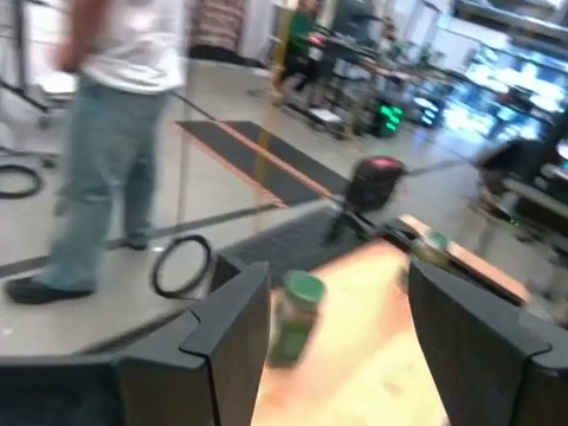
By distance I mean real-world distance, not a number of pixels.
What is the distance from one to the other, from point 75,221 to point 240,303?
130.4 cm

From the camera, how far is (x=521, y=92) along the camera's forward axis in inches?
169.60

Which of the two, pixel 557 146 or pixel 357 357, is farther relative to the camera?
pixel 557 146

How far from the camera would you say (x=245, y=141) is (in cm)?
340.1

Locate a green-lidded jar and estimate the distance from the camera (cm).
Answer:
(297, 312), 38.5 cm

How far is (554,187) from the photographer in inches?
35.07

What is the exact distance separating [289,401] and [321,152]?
3.488 meters

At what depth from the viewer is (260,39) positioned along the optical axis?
476.5 cm

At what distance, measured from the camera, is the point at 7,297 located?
1.373 meters

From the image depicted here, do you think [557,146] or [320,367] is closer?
[320,367]

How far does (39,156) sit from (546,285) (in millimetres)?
2387

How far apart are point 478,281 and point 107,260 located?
1.482 m

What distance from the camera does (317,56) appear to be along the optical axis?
4330 mm

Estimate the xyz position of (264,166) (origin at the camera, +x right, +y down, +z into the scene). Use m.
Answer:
(-0.151, -0.370, 3.064)

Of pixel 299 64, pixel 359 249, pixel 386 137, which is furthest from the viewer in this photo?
pixel 386 137

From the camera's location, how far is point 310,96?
4.563 m

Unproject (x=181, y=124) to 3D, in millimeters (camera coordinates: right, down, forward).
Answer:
(-872, -753, 3327)

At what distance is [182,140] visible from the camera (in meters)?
3.033
